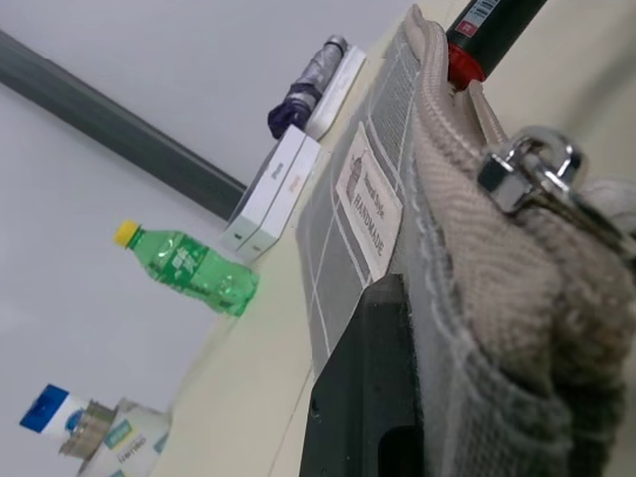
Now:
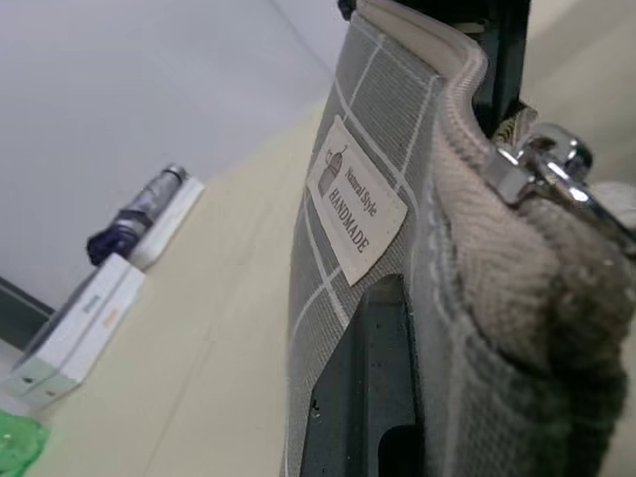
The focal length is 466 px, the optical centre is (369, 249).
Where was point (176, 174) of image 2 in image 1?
[338, 45]
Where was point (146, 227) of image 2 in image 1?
[316, 99]
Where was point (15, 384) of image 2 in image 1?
[230, 240]
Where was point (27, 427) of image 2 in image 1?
[243, 271]
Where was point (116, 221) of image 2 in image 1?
[289, 95]
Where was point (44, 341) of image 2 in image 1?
[245, 203]
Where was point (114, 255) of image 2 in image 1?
[291, 127]
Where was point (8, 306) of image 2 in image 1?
[215, 185]
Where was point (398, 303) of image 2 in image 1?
on the gripper
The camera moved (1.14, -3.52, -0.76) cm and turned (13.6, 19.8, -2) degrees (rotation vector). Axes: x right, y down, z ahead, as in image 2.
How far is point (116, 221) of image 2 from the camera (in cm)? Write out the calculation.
In image 1: (289, 95)
Lens distortion: small
Corrected for the turn = (289, 95) rotated by (-13.6, -19.8, 2) degrees = (118, 194)
Shift in y = 194 - 221 = -27 px
Pixels from centre = 194 - 249 = -55 px
Depth = (focal length × move down - pixels from centre × move ahead) / shift = (466 × (-3.52) - (-55) × (-0.76)) / (-27) = (-1640.32 - 41.8) / (-27) = -1682.12 / (-27) = 62.3 cm
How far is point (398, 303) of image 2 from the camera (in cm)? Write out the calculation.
In image 1: it moves with the camera, so can't triangulate
Estimated depth ≈ 7.5 cm
